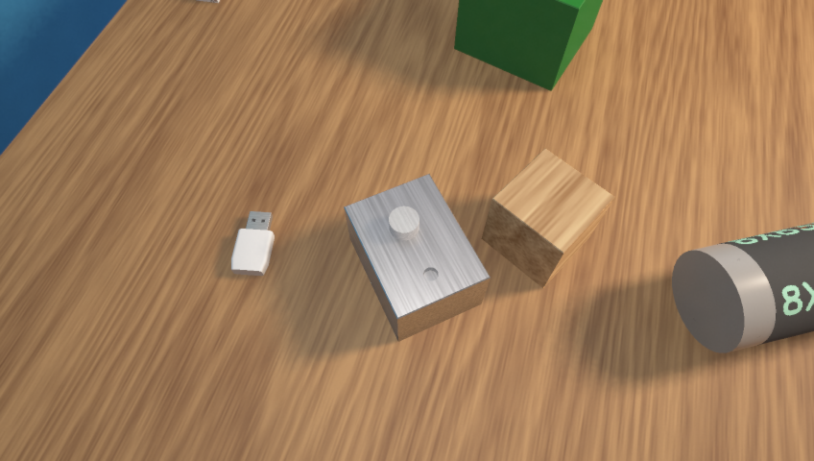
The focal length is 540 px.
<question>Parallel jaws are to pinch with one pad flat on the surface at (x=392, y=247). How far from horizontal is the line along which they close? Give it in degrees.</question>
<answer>approx. 90 degrees</answer>
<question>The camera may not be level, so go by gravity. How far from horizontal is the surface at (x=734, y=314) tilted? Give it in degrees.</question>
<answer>approx. 90 degrees</answer>
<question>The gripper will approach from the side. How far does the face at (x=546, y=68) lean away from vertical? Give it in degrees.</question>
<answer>approx. 0 degrees</answer>
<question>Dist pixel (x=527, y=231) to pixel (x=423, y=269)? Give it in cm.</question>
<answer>approx. 5 cm</answer>
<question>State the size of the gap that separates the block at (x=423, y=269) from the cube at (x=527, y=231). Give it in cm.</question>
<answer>approx. 2 cm</answer>
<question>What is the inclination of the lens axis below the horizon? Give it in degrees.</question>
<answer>approx. 62 degrees</answer>
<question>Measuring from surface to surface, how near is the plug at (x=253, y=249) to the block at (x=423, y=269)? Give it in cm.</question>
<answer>approx. 4 cm</answer>
